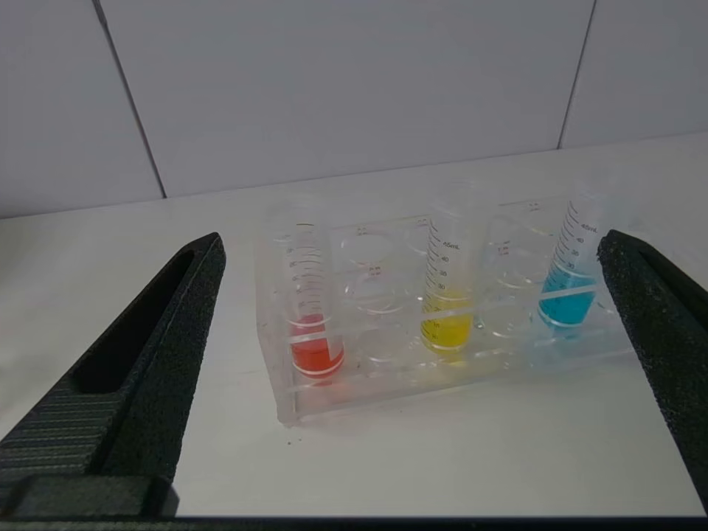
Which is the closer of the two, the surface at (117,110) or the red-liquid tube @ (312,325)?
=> red-liquid tube @ (312,325)
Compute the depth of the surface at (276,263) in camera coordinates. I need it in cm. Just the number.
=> 37.8
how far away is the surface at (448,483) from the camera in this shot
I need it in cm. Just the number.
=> 24.6
